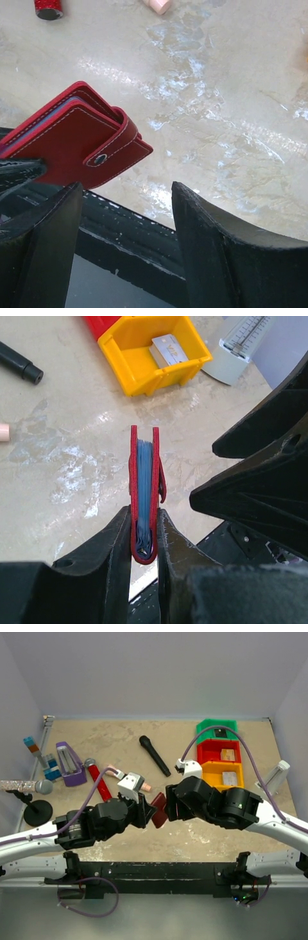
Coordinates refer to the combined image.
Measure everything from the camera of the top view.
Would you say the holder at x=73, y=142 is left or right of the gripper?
Left
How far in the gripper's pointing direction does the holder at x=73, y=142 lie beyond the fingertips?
About 20 millimetres
